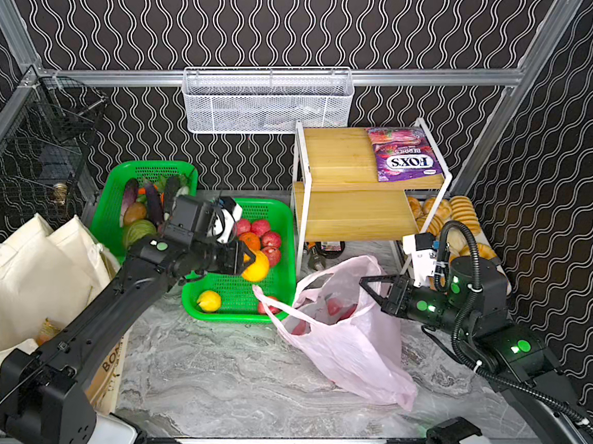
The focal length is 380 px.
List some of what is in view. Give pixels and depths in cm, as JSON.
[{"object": "white wooden two-tier shelf", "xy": [350, 186], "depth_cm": 79.0}, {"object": "purple eggplant", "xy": [131, 193], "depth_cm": 117.5}, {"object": "purple Fox's berries candy bag", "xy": [401, 153], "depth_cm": 79.8}]
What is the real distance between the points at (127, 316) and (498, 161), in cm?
106.6
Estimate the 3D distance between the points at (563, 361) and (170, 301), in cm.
90.4
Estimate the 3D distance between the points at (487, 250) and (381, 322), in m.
0.478
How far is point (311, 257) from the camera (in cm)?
106.4
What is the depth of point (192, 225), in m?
0.607
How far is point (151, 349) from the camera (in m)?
0.911
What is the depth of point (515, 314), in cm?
100.0
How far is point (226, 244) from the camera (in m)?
0.706
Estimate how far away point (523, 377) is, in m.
0.466
